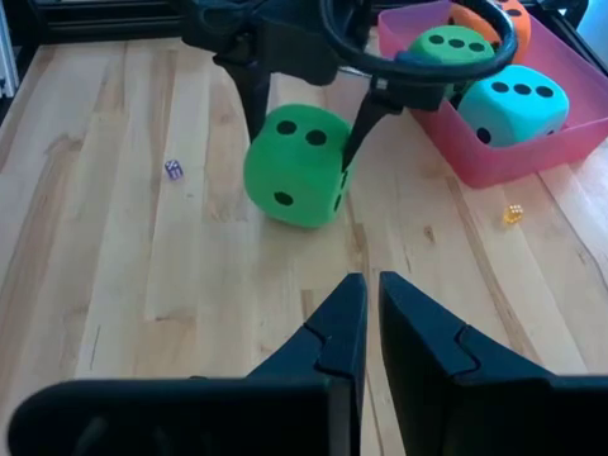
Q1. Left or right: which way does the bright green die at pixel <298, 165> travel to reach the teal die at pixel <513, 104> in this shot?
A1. Right.

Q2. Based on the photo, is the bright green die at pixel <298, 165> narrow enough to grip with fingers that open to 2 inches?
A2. No.

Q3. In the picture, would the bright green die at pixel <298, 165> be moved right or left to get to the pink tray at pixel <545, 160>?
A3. Right.

